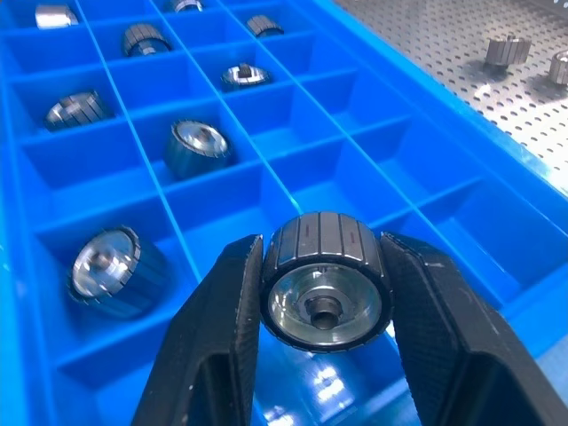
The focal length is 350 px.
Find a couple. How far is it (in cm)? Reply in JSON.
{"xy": [503, 49], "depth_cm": 33.7}
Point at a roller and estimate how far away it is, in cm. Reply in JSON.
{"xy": [326, 295], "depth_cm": 8.5}
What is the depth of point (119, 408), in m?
0.126
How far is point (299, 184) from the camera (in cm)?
19.9
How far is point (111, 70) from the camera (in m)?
0.210
